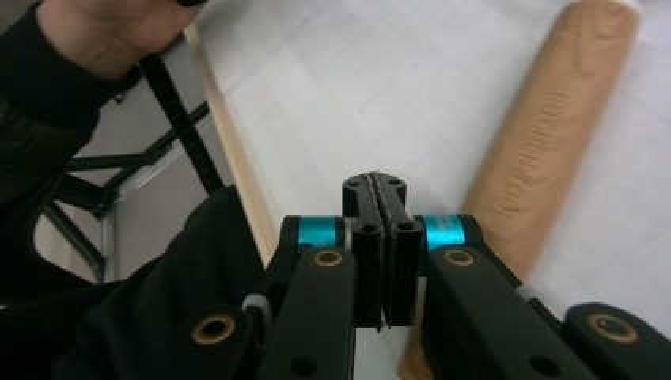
Next, the distance between the spot at (589, 273) and the handle at (554, 135). Give it in centimetres. -> 3.9
If I'm looking through this camera, how far away is the handle at (554, 135) (centimetres)? -> 9.7
For this image, determine the depth of the spot at (575, 32). Give it in centimetres. -> 10.0
Distance between the spot at (575, 32) and the spot at (548, 149) please
Give it in centimetres. -> 3.6
Tell me how far into the scene the spot at (223, 135) sits, measured from the camera. Give it in centimetres. -> 19.5
Tell me if the spot at (570, 290) is farther away than the spot at (26, 151). Reply YES or NO. -> NO
From the camera's point of view, which is nearer: the spot at (548, 149) or the spot at (432, 181)? -> spot at (548, 149)
how far away is the spot at (589, 273) from the camera in this shot
Give it in centimetres. -> 9.1
